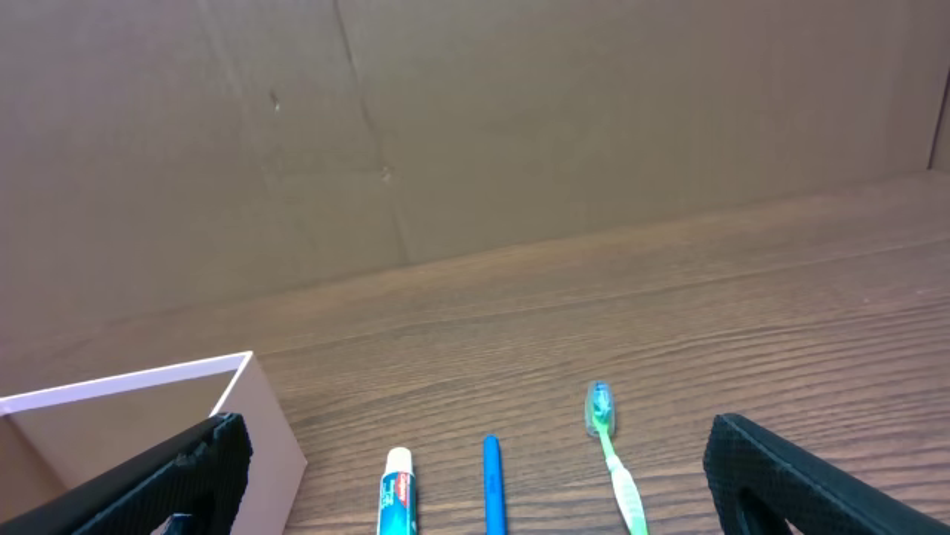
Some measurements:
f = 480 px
- L/R of the toothpaste tube seen at (x=395, y=491) w.r.t. gripper: left
- shift to point the jaws at the green toothbrush seen at (x=612, y=455): 8.8 cm to the right, then 16.2 cm down
- offset from gripper axis to the blue razor seen at (x=493, y=483): 1.3 cm to the right, then 17.1 cm down
- the blue razor seen at (x=493, y=483) forward separation from the jaw tips along the approach axis: 13.9 cm
- the toothpaste tube seen at (x=395, y=491) distance along gripper axis: 13.7 cm
